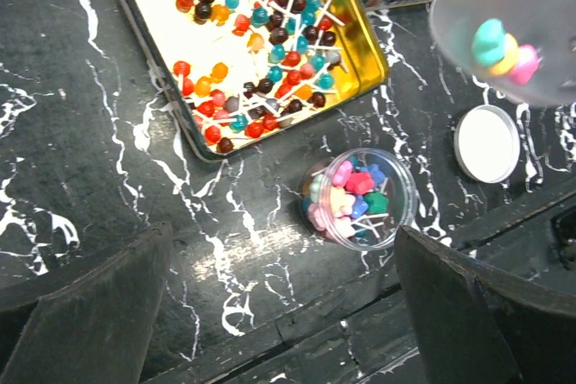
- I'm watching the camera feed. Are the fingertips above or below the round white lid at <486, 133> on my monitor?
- In the photo, the fingertips are below the round white lid at <486, 133>.
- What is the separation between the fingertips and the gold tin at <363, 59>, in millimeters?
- 233 millimeters, roughly.
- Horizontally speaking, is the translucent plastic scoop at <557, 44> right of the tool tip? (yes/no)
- yes
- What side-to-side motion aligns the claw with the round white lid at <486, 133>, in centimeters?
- Probably 22.3 centimeters right.
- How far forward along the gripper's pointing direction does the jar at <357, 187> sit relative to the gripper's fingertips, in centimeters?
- 11.8 centimeters more.
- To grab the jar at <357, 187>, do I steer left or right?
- My answer: right.
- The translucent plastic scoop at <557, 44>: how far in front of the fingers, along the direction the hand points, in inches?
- The translucent plastic scoop at <557, 44> is 4.3 inches ahead.
